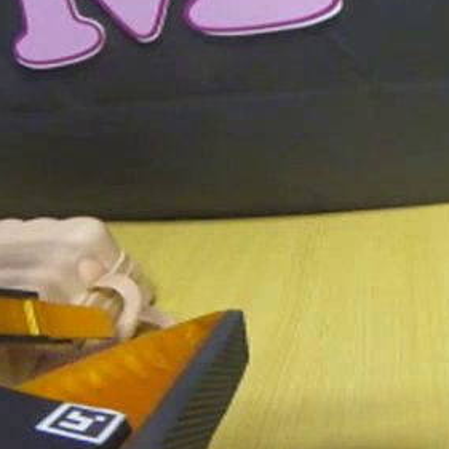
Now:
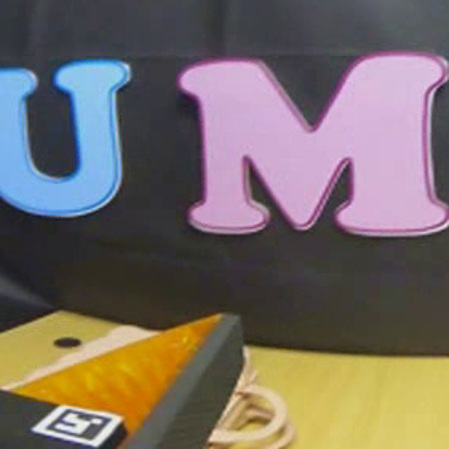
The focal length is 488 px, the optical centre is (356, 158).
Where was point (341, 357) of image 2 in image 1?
[243, 213]
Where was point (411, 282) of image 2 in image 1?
[304, 95]
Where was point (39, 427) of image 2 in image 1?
on the gripper
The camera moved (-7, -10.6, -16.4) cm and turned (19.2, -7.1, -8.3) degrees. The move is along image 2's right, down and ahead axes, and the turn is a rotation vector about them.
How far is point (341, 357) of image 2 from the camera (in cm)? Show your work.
Match in image 1: (243, 213)
Lens distortion: too large to triangulate
Depth ≈ 72.4 cm
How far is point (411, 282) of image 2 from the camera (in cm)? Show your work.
Match in image 1: (304, 95)
Lens distortion: too large to triangulate
Depth ≈ 65.9 cm
